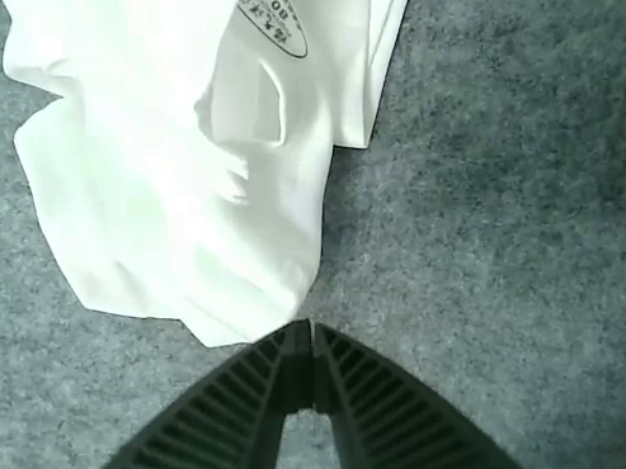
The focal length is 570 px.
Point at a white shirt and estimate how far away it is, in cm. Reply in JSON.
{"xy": [184, 123], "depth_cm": 13.8}
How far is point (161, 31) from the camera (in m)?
0.13
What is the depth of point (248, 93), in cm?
15.2
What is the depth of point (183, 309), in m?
0.19
